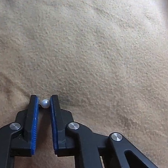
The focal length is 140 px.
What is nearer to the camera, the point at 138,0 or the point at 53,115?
the point at 53,115

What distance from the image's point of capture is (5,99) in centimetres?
11.7

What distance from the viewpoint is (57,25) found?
14.2cm

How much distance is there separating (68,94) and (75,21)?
0.082m

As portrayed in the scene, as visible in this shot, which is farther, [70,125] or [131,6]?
[131,6]

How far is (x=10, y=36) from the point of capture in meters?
0.132

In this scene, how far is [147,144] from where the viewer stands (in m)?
0.125

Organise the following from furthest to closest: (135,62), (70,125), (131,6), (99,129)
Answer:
(131,6) → (135,62) → (99,129) → (70,125)

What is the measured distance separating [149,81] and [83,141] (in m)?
0.105

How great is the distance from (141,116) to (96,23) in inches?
4.35

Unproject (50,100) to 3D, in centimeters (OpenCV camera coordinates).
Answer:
(-2.7, 1.4, 11.3)

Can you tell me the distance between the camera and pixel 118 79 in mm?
136

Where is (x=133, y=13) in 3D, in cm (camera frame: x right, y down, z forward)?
(7.2, -8.8, 16.2)

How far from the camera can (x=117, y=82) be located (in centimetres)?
13.5

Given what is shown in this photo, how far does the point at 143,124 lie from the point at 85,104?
0.065m

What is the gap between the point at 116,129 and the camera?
125mm

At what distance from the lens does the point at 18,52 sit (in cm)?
12.9

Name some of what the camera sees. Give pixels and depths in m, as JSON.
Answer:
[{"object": "small white pearl", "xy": [45, 104], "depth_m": 0.118}]
